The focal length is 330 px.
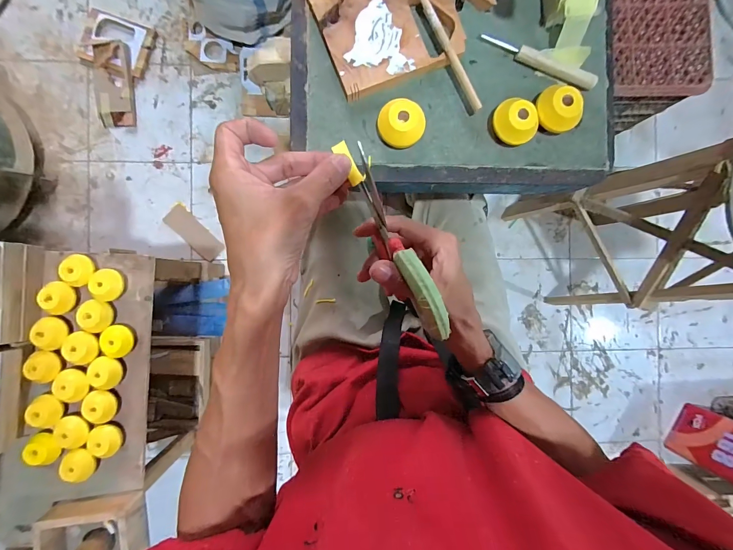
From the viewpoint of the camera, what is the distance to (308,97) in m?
0.362

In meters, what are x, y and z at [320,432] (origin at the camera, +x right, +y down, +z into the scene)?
(-0.055, 0.186, 0.393)

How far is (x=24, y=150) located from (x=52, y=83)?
0.229 m

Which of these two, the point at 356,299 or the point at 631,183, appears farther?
the point at 631,183

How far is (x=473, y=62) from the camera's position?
0.370m

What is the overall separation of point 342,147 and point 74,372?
21.43 inches

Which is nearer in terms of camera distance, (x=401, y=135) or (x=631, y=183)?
(x=401, y=135)

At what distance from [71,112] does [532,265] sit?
1476 millimetres

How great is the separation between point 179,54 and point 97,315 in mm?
891

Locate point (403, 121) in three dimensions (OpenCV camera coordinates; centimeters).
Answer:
(3.7, -15.5, 33.4)

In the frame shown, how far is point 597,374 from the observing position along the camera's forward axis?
3.470 feet

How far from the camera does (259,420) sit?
0.251m

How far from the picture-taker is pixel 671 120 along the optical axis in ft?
3.716

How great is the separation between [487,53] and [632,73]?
64.5 centimetres

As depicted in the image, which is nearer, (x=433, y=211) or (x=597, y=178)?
(x=597, y=178)

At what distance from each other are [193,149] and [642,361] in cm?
156.1

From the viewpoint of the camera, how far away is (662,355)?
107.1 centimetres

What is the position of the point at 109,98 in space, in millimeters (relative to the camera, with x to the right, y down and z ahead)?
(-748, -512, 963)

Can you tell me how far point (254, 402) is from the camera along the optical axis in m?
0.244

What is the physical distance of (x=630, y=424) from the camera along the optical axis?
1043 millimetres

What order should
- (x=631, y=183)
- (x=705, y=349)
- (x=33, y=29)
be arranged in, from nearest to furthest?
1. (x=631, y=183)
2. (x=33, y=29)
3. (x=705, y=349)

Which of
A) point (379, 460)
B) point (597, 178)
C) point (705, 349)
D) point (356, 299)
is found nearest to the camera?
point (379, 460)

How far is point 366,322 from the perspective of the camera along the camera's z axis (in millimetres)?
470
